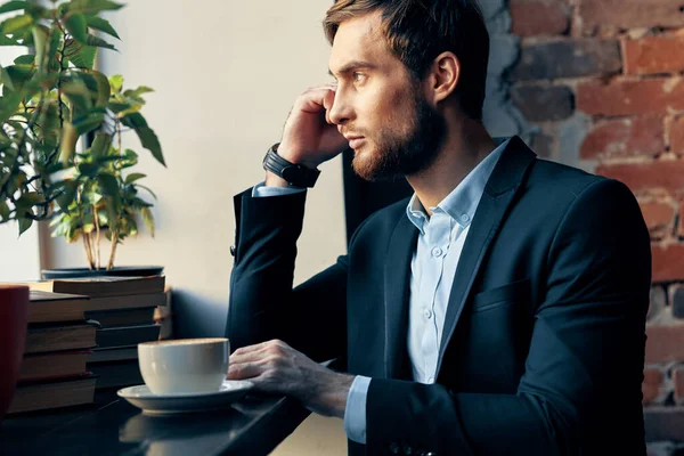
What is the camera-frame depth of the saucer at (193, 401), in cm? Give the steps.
Edges: (117, 395), (251, 389)
Actual span across the view ≈ 13.7 cm
Apparent span = √((251 − 117)² + (395 − 389)²) = 134 px
Focal length ≈ 890 px
Depth = focal length × actual span ÷ apparent span = 890 × 13.7 ÷ 134 = 91.0 cm
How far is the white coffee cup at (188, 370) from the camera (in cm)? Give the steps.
Edges: (139, 369), (228, 364)
Actual span across the view ≈ 9.3 cm
Apparent span = √((228 − 139)² + (369 − 364)²) = 89 px
Depth = focal length × actual span ÷ apparent span = 890 × 9.3 ÷ 89 = 93.0 cm
